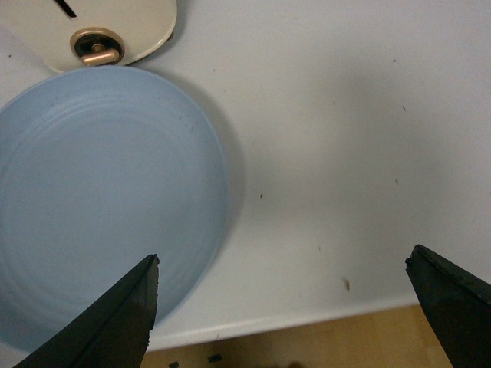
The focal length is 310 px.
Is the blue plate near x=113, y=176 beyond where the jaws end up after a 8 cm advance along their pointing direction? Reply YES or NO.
YES.
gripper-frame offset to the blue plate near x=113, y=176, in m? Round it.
Left: 0.12 m; down: 0.05 m; forward: 0.15 m.
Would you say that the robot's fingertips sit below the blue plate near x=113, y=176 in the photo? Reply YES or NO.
YES.
